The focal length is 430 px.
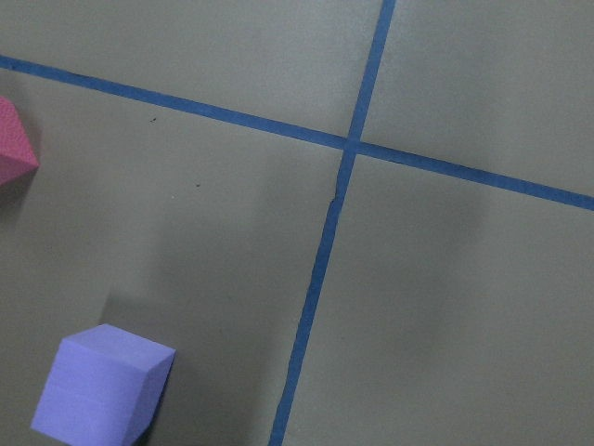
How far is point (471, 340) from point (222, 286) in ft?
0.632

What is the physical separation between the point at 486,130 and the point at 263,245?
19.4cm

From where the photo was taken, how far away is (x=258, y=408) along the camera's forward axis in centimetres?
32.4

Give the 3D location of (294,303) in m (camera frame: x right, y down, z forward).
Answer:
(-0.003, 0.063, 0.328)

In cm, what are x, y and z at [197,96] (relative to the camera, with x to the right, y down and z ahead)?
(-8.1, -10.0, 34.3)

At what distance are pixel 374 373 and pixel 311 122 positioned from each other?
198mm

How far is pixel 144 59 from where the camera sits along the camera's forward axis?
0.347 m

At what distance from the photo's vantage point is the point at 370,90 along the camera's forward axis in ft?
1.106

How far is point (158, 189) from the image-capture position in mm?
339

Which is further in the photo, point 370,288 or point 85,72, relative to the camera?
point 85,72

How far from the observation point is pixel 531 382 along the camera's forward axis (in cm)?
31.7

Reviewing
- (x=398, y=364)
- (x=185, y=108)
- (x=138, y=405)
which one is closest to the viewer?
(x=138, y=405)

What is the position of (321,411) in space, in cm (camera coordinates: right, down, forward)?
(1.8, 14.2, 32.2)

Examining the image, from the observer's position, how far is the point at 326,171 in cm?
33.4

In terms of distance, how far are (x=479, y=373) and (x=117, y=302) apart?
11.04 inches

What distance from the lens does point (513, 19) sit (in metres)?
0.336

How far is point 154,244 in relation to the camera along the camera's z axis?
13.23 inches

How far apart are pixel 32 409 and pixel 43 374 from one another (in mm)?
28

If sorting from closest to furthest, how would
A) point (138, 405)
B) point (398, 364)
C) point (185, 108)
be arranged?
1. point (138, 405)
2. point (398, 364)
3. point (185, 108)

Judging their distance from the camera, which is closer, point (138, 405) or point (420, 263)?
point (138, 405)

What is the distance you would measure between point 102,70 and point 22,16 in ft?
0.278

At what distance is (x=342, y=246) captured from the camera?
330 mm
